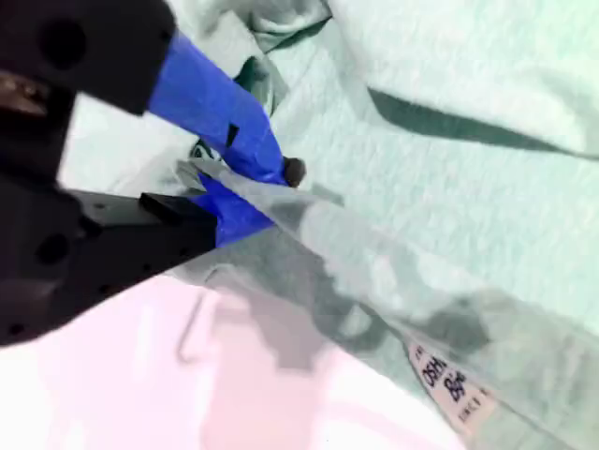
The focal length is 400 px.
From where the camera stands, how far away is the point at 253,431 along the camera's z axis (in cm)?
14.6

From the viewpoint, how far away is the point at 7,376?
0.894 ft

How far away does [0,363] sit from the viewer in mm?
278

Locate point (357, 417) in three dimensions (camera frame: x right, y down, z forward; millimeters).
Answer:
(11, 64, 119)

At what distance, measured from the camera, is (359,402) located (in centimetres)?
11.9

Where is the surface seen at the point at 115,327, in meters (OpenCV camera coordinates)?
(-0.097, 0.058, 0.194)

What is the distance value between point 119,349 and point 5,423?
170mm

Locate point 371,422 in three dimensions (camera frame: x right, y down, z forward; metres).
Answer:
(0.014, 0.064, 0.117)

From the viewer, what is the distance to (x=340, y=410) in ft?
0.403

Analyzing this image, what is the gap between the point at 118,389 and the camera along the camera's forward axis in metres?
0.196

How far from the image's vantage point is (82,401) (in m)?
0.217

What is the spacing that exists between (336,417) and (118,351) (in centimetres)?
12.2

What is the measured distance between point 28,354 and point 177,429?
142 millimetres

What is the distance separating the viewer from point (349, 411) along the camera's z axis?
0.121m

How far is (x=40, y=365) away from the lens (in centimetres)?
24.2

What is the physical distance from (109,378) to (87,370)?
2.1 centimetres

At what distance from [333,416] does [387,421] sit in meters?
0.018
